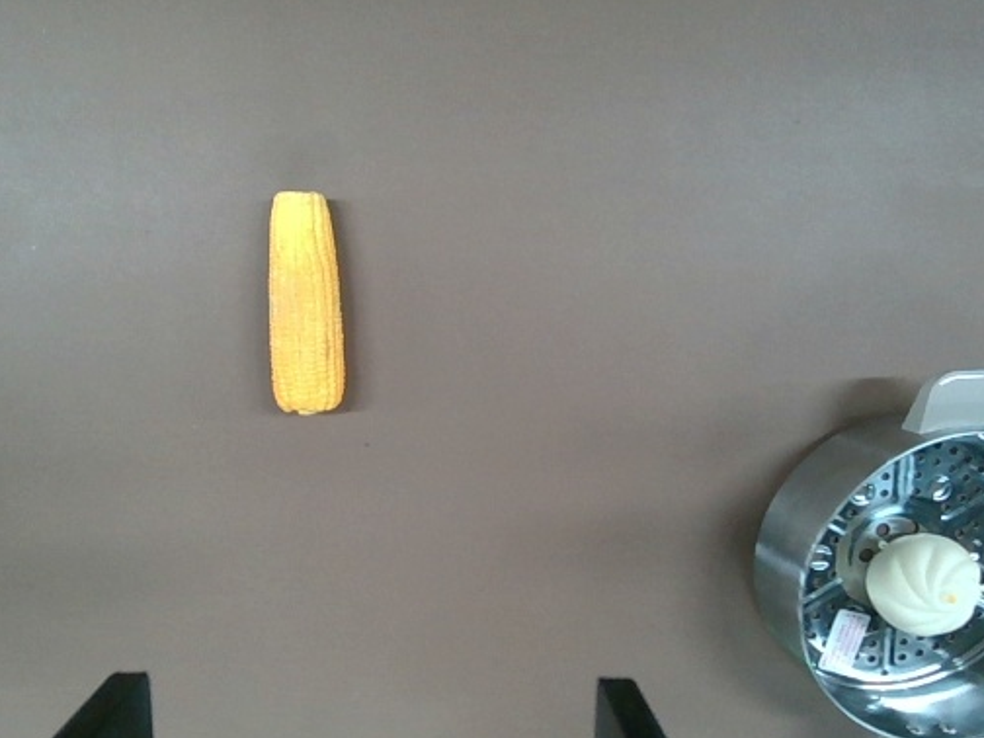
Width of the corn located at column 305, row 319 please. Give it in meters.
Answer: 0.047 meters
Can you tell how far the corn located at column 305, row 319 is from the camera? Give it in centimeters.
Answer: 51.7 centimeters
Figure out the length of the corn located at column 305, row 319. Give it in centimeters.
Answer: 15.3 centimeters
